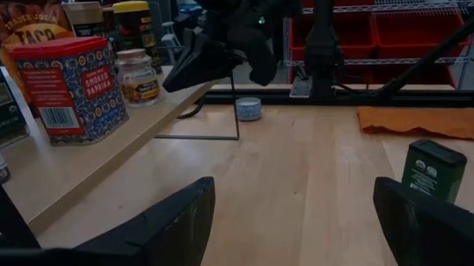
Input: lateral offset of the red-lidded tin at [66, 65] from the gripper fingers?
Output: Left 6.7 inches.
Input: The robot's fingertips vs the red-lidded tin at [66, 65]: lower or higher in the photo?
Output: Lower.
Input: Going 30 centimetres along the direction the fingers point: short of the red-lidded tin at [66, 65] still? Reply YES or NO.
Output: NO.
